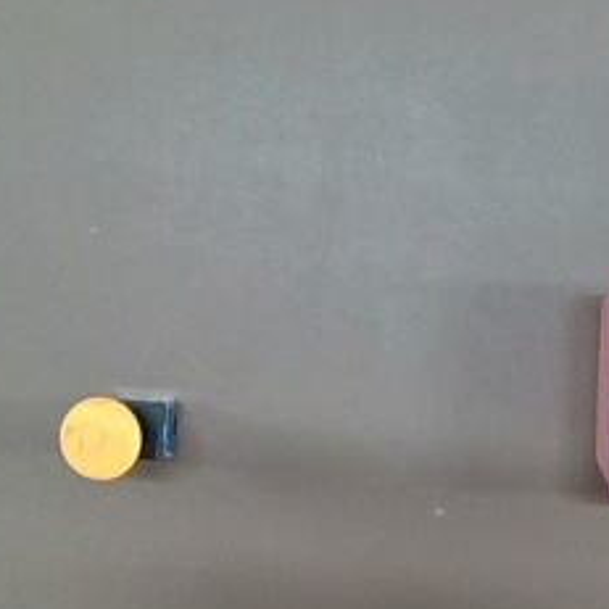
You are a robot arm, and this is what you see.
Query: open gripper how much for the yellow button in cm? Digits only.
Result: 3.9
